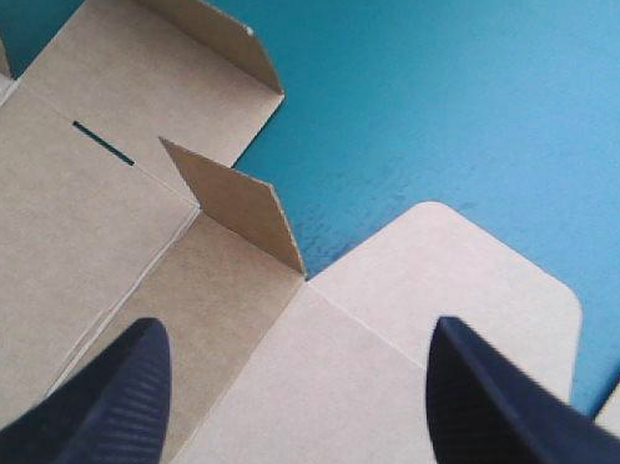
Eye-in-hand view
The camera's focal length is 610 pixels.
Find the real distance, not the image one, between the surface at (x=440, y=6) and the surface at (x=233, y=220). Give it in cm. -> 23.4
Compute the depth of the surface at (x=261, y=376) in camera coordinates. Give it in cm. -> 39.4
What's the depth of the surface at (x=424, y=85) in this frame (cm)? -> 45.2
